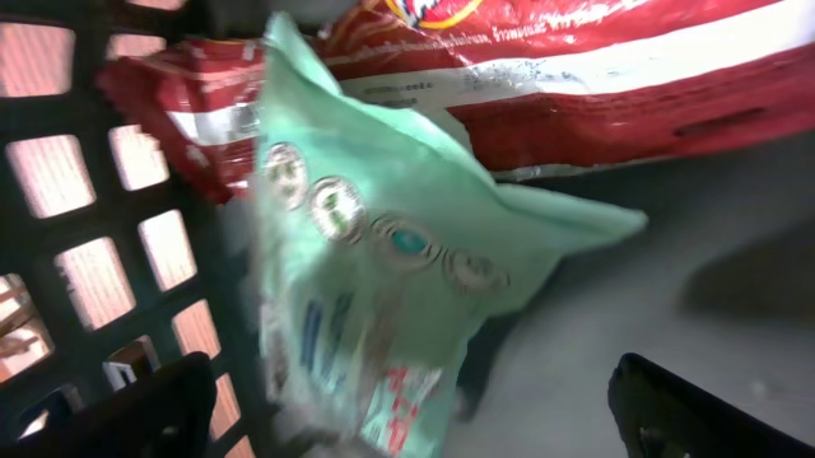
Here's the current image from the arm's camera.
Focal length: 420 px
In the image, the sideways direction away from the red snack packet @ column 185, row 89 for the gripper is right.
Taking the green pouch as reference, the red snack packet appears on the left side in the photo.
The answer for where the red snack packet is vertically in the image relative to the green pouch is up.
